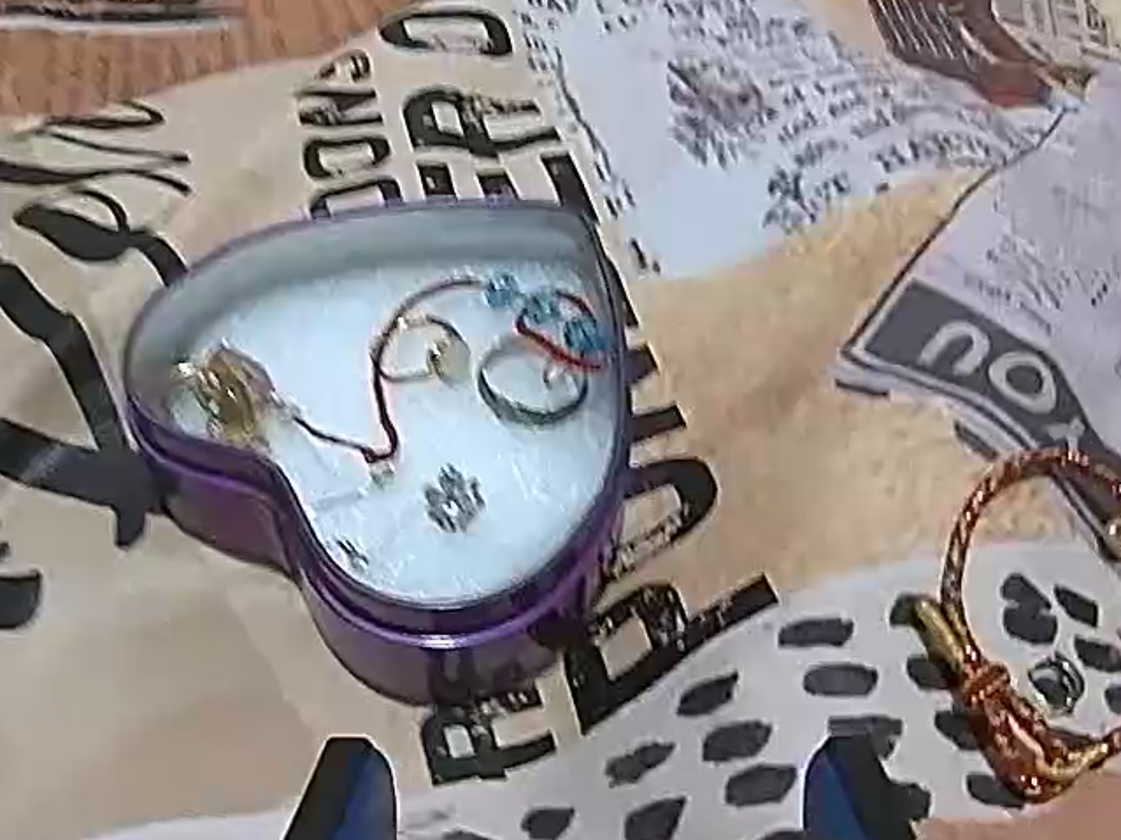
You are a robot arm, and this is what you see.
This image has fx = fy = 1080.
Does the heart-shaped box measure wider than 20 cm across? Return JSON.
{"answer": false}
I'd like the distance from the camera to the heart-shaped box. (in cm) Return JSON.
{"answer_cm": 19.2}
